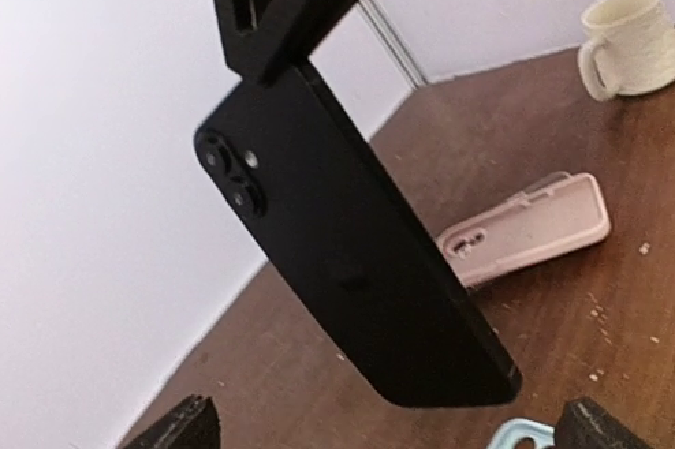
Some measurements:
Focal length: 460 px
Before grasping, the arm should get the pink phone case at (558, 216) into the image centre. Should the camera yaw right or left? -> Right.
Measured horizontally, which side edge of the photo is a longer distance from the cup: right or left? -> Left.
